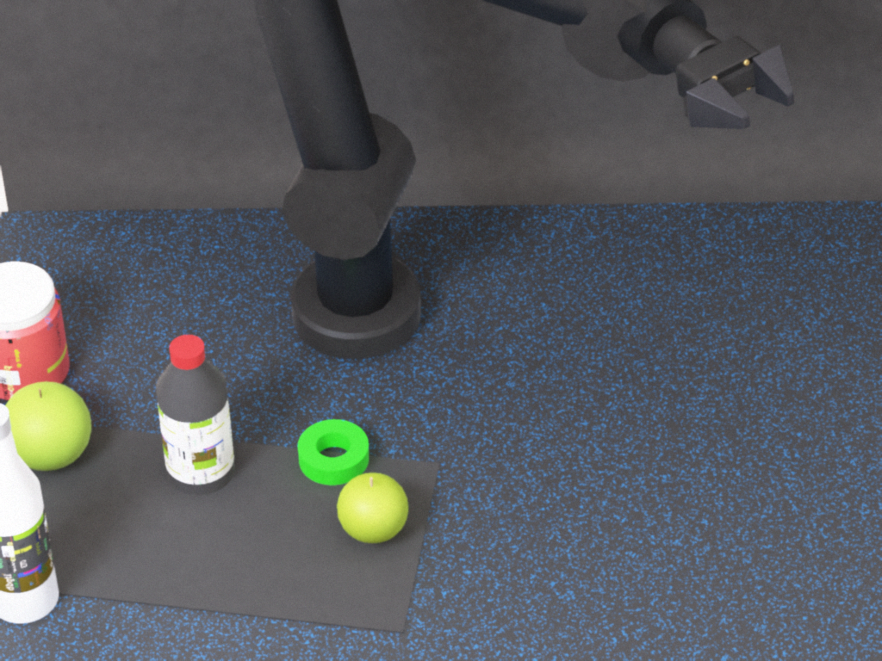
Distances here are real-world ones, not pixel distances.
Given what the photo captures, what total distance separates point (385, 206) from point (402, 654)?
0.42m

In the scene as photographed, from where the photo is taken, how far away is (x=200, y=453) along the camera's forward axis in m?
2.51

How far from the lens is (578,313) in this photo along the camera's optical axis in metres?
2.71

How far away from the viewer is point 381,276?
263.7 centimetres

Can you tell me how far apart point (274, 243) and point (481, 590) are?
497 millimetres

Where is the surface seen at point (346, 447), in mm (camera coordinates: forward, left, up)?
(2579, 87, -108)

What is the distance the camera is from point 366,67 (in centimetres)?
279.6

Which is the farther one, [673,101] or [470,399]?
[673,101]

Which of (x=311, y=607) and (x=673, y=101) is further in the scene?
(x=673, y=101)

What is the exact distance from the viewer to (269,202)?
9.590ft

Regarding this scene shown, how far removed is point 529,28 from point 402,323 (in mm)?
333

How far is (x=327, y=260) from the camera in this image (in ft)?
8.59

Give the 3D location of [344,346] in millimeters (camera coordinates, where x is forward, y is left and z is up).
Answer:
(2651, 92, -15)

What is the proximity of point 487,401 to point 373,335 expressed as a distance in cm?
12.6

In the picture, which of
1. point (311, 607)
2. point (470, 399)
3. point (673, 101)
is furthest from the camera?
point (673, 101)

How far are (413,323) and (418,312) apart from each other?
0.01 meters

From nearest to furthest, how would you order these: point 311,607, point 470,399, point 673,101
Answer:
point 311,607 → point 470,399 → point 673,101

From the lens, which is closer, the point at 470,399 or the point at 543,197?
the point at 470,399

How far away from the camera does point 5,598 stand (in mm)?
2420

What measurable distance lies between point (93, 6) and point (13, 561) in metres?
0.63

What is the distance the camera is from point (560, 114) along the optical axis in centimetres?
283.8

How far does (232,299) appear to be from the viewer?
8.954 feet

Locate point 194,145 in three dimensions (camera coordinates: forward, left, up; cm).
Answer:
(286.8, 25.3, 18.9)
